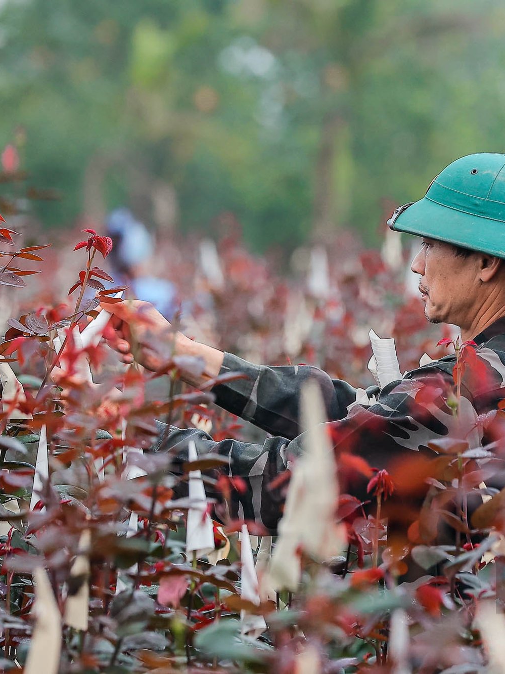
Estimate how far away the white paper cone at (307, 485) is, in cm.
272.5
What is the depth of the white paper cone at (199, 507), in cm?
302.1
